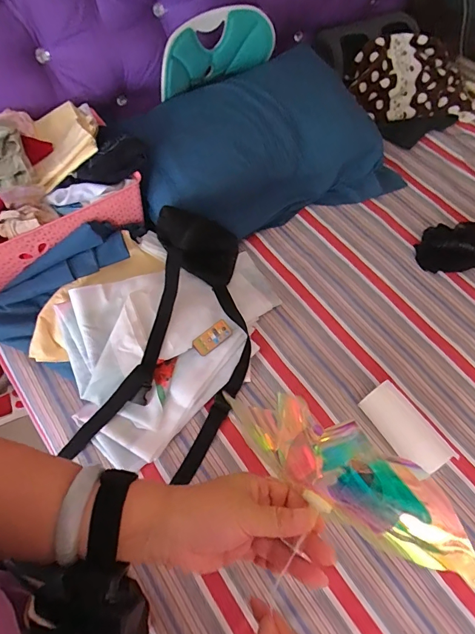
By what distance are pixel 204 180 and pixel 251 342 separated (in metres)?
0.374

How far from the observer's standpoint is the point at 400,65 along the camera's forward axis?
1123 millimetres

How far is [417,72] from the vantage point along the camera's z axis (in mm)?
1126

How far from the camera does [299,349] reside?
85.8 cm

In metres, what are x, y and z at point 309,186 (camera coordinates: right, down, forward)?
(0.186, -0.336, 1.002)

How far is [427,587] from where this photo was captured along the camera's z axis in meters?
0.674

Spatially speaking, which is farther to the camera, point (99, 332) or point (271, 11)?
point (271, 11)

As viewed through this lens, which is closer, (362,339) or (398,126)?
(362,339)

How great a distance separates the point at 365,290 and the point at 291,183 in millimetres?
324

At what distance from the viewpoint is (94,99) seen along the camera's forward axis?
939mm

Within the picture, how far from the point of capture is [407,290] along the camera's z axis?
3.044ft

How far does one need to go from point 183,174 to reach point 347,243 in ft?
1.440

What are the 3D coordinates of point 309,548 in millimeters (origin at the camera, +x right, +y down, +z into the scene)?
(56, 180, 304)

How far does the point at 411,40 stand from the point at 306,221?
2.114 feet

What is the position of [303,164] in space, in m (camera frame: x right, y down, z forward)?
(0.166, -0.382, 0.977)

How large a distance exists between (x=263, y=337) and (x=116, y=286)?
32.7cm

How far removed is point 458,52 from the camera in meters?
1.297

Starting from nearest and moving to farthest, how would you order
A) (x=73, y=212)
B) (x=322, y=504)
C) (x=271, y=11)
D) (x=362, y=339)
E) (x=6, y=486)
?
(x=6, y=486), (x=322, y=504), (x=73, y=212), (x=362, y=339), (x=271, y=11)

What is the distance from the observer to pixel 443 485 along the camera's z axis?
74.6 centimetres

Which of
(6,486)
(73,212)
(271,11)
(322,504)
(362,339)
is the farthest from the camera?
(271,11)

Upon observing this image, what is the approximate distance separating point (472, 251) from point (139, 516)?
93.9 centimetres

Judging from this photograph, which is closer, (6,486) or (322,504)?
(6,486)

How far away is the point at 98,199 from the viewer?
0.760 metres
